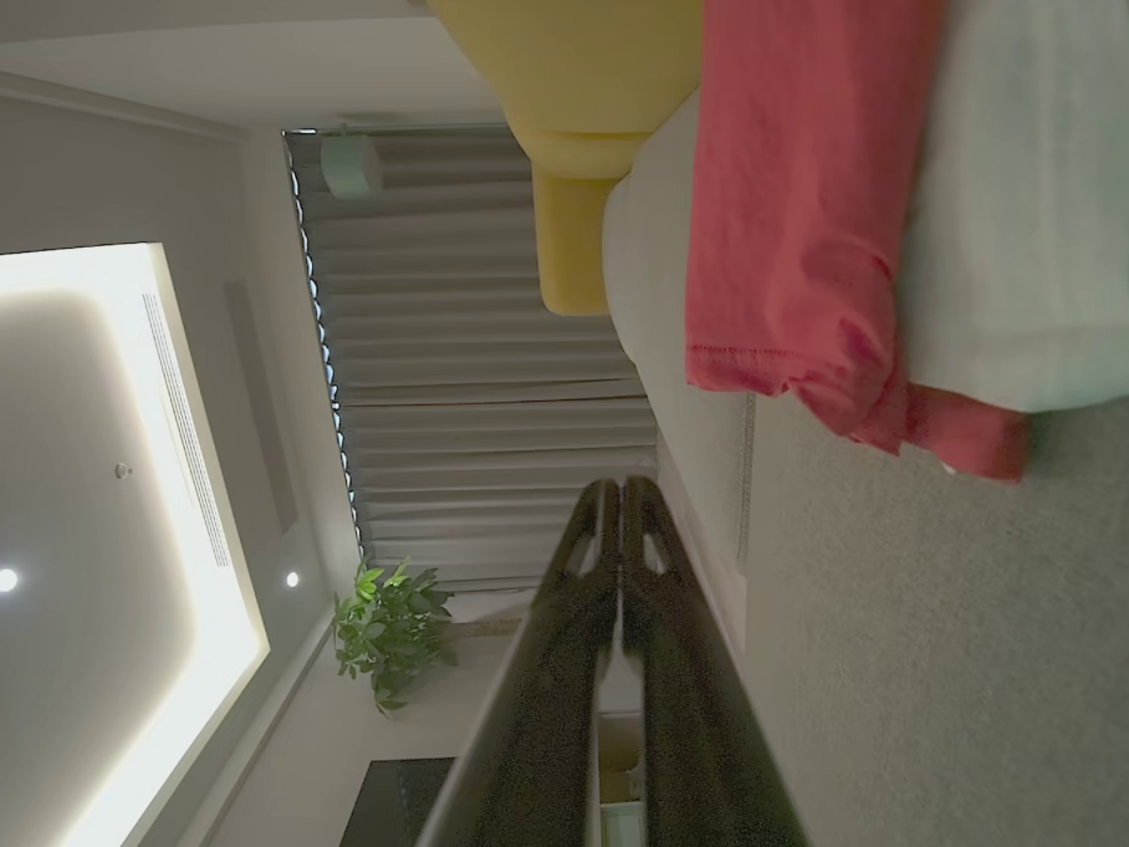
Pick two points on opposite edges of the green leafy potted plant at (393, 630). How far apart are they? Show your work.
Physical span ≈ 75.2 cm
Edge pixels: (387, 572), (401, 707)
Span in the image = √((401 − 387)² + (707 − 572)²) = 136 px
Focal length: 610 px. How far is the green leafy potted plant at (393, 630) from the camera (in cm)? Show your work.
Depth = focal length × physical span ÷ span in the image = 610 × 75.2 ÷ 136 = 337.3 cm
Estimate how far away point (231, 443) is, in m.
3.228
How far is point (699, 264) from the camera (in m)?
0.223
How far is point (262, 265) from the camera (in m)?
3.477
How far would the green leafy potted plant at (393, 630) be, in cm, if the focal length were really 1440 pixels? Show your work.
Depth = focal length × physical span ÷ span in the image = 1440 × 75.2 ÷ 136 = 796.2 cm
